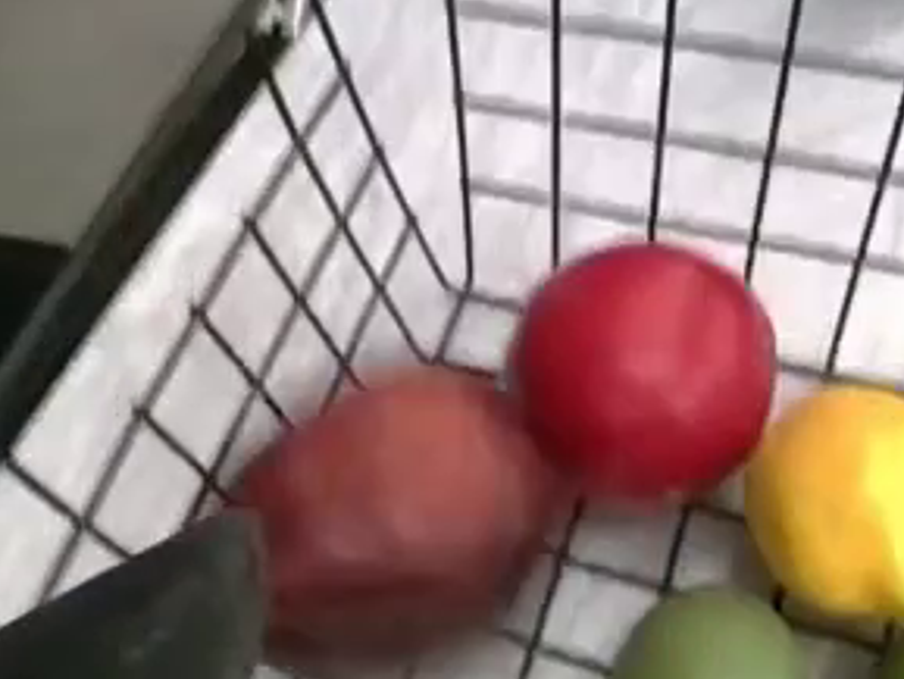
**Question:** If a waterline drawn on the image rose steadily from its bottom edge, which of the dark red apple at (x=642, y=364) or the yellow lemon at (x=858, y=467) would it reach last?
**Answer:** The dark red apple.

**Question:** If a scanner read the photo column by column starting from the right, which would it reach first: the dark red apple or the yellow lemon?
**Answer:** The yellow lemon.

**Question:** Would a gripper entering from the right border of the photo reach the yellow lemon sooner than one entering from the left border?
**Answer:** Yes.

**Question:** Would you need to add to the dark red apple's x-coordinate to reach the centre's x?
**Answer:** No.

